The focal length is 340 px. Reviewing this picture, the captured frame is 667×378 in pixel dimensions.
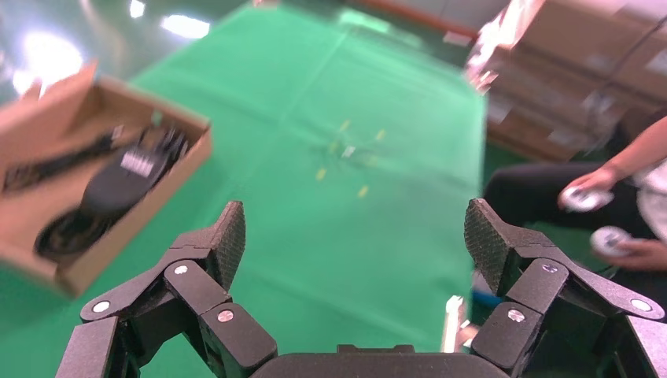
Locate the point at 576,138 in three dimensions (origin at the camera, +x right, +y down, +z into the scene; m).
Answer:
(1.170, -0.262, 1.636)

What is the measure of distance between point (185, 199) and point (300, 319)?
209 mm

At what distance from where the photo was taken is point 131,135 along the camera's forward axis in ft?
1.505

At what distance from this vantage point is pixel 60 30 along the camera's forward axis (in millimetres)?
1832

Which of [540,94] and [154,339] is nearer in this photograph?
[154,339]

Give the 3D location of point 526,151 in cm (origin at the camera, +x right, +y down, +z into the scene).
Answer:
(101.3, -21.9, 179.4)

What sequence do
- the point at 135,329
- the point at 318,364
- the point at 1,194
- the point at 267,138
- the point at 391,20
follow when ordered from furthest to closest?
the point at 391,20 → the point at 267,138 → the point at 1,194 → the point at 135,329 → the point at 318,364

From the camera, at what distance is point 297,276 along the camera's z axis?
1.293 feet

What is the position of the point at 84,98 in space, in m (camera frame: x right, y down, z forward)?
(-0.323, -0.122, 0.439)

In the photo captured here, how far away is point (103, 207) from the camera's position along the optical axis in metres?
0.353

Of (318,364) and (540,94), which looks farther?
(540,94)

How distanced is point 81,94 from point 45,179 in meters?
0.117

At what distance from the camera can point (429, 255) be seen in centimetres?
44.4

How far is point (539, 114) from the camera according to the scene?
5.326 feet

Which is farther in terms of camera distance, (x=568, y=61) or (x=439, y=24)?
(x=439, y=24)

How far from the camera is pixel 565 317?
0.101 meters

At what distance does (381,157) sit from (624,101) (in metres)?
1.499

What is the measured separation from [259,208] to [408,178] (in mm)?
231

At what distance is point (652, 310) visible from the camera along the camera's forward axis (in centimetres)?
8.9

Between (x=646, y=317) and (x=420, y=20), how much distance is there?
3030 mm

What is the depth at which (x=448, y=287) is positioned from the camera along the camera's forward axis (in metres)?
0.420

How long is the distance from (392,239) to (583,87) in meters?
1.514

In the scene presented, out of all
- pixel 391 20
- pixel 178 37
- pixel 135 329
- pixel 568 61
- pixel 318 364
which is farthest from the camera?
pixel 391 20
